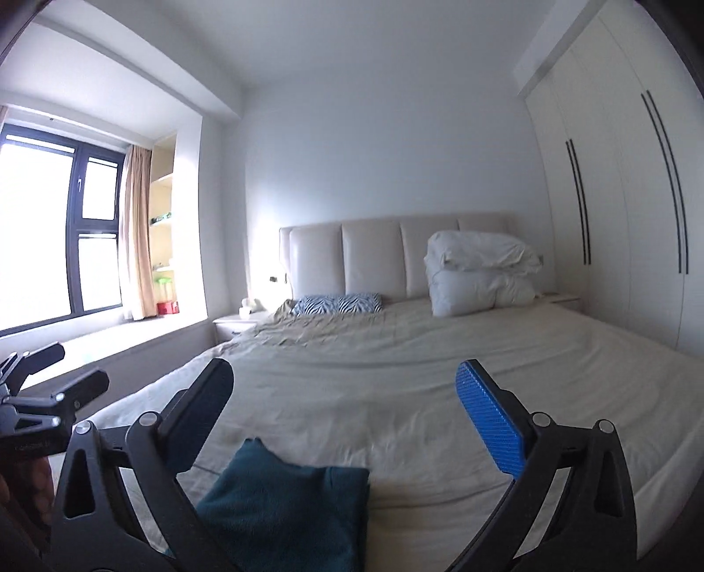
### I'd like the distance from the camera to the surface at (315,220). No need to be exact. Say it as you would aloud.
two hundred twenty centimetres

### I'd like the distance from the camera to the surface at (232,324). No need to be exact. Say it as you would aloud.
two hundred three centimetres

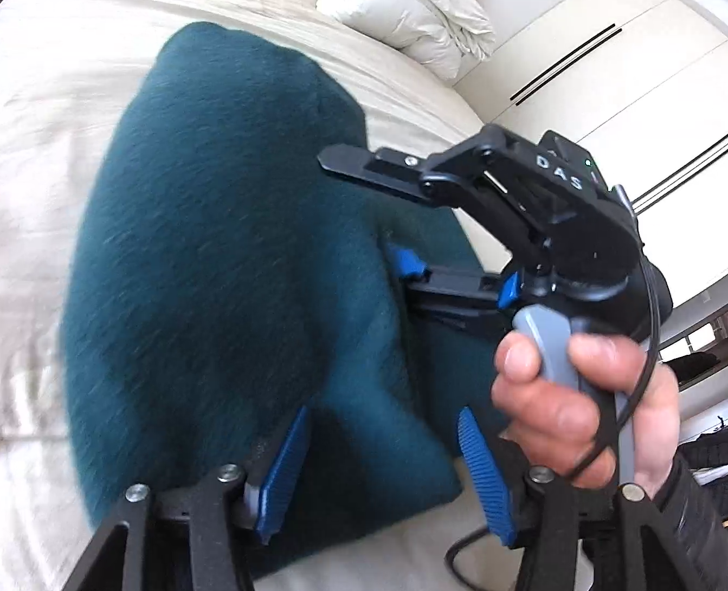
### I'd like the distance from the camera to the surface at (484,238). No need to be exact. Say it as you would aloud.
forty-two centimetres

### I'd like the distance from the camera to the surface at (205,449). No need to be exact. Say it as you would aloud.
ten centimetres

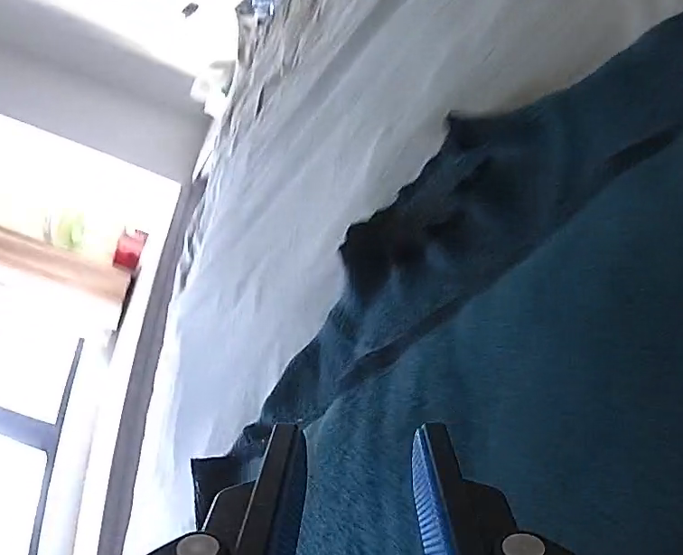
### I'd like the distance from the camera to the surface at (84,194). No need to be exact. Say it as you would aloud.
two hundred eleven centimetres

### I'd like the distance from the camera to the surface at (606,21). No need to be exact. Say it as you would aloud.
nineteen centimetres

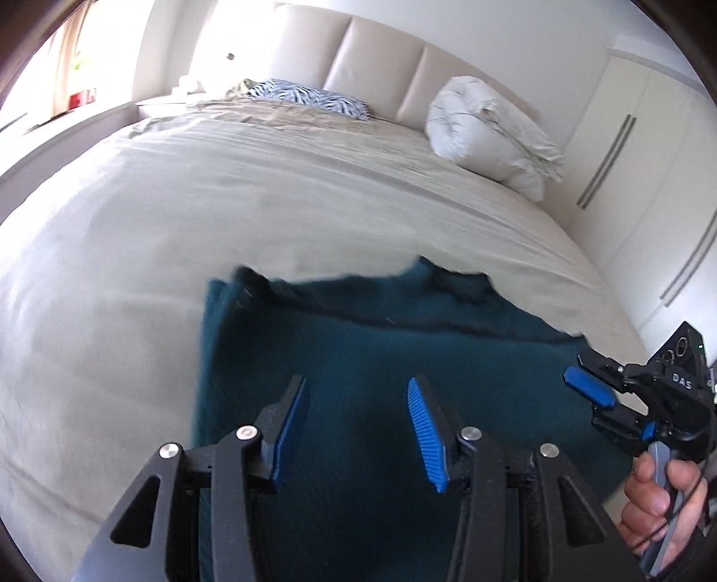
### I'd like the distance from the camera to the surface at (557,266). No need to be exact. Say it as you would aloud.
fifty-four centimetres

### I'd like the distance from the camera to the surface at (448,356). No need to be exact. Say it as you would aloud.
nineteen centimetres

